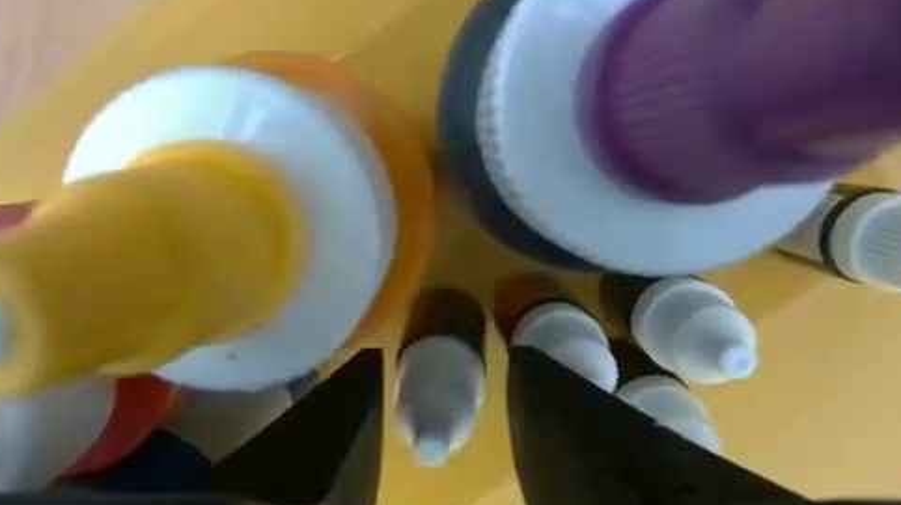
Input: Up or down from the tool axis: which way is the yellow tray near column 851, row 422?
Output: Down.
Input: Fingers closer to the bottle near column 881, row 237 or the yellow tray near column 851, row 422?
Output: The bottle.
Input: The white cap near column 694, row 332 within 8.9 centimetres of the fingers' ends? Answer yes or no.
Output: Yes.
